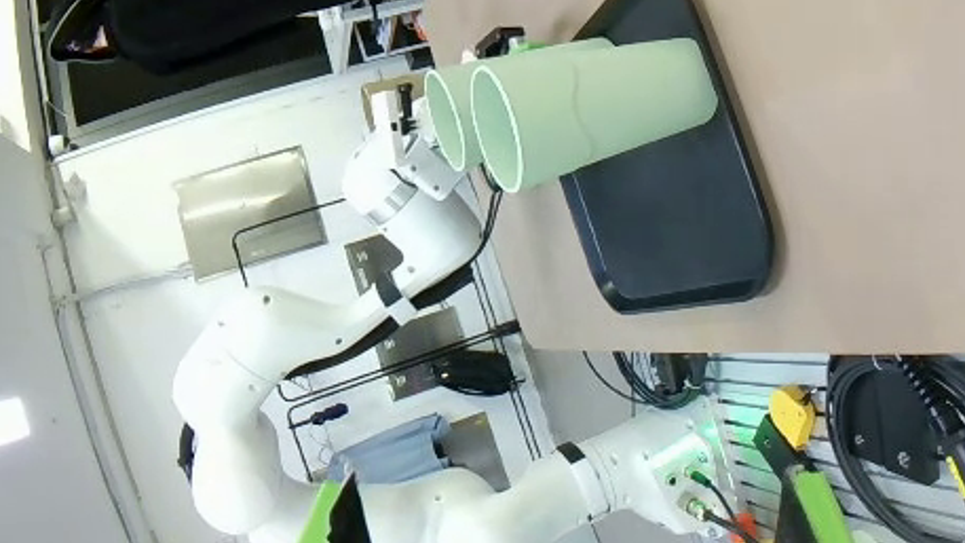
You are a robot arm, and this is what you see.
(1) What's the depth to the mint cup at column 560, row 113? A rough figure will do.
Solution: 47 centimeters
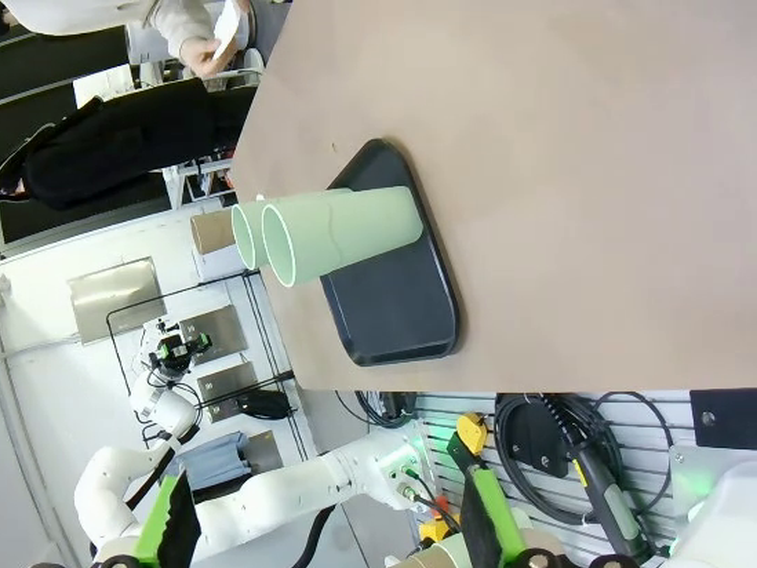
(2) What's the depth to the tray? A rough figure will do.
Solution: 65 centimeters
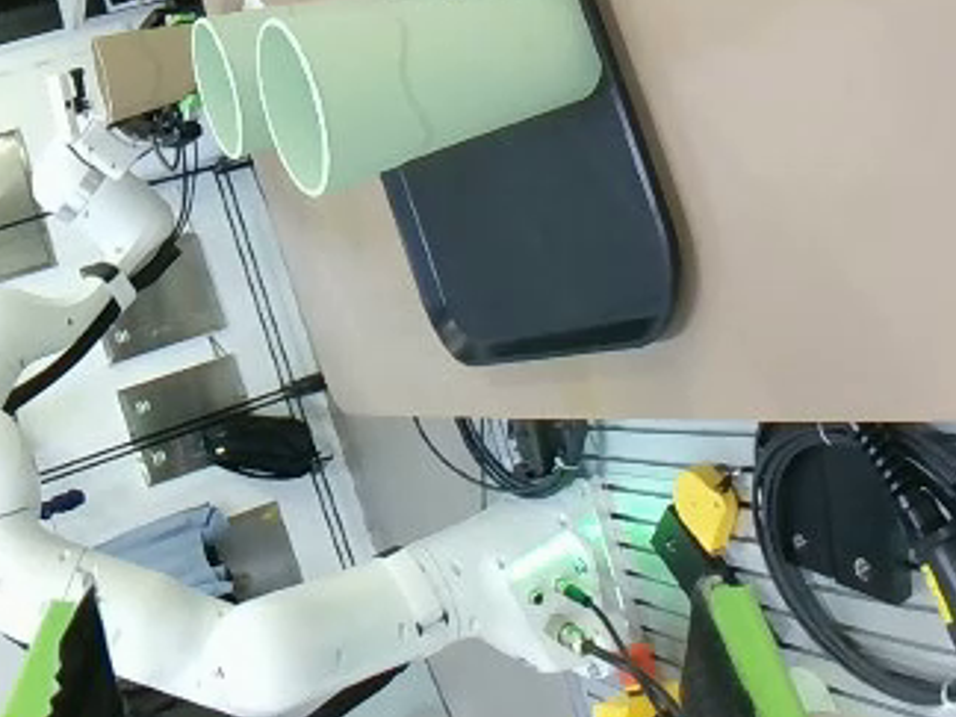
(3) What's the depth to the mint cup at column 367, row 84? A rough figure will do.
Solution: 47 centimeters
